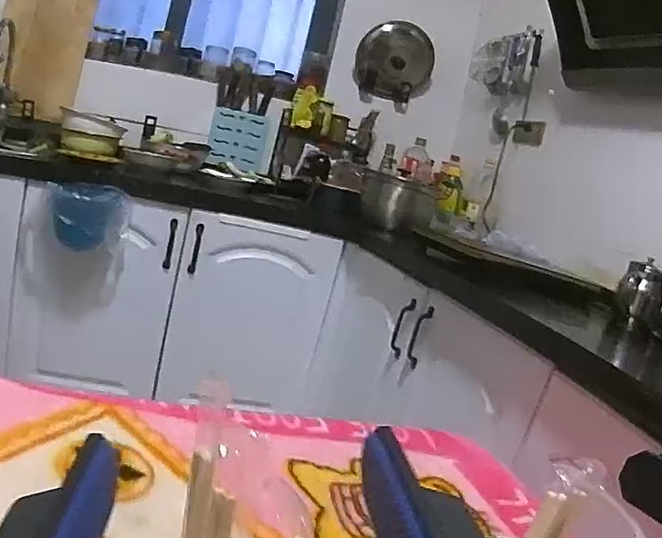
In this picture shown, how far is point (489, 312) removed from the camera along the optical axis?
0.86m

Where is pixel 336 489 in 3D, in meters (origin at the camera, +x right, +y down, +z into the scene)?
(0.010, 0.212, 0.518)

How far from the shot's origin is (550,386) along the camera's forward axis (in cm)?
72.3

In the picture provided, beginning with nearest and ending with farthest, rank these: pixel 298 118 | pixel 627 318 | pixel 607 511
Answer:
pixel 607 511
pixel 627 318
pixel 298 118

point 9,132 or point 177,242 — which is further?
point 9,132

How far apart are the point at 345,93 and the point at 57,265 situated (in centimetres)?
116.8

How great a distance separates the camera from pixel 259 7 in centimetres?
191.2

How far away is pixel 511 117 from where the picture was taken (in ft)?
5.83

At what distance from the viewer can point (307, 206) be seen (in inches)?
61.35

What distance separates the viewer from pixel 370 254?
1.34 m

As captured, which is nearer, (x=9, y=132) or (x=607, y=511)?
(x=607, y=511)

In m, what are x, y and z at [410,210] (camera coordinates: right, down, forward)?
(0.217, -0.158, 1.513)

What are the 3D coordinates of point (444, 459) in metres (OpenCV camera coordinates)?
(0.143, 0.227, 0.649)

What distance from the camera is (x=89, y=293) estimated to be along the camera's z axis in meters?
1.29

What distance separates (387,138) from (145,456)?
5.579 feet

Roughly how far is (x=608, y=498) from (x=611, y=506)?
0.037 ft

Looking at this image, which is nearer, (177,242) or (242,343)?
(177,242)

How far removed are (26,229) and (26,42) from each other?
0.75 metres

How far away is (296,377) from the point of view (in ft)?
4.98

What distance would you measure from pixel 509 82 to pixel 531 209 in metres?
0.48

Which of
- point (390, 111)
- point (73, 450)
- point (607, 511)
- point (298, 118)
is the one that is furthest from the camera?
point (390, 111)

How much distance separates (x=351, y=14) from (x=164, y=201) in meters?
1.07

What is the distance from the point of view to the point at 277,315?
1453 mm
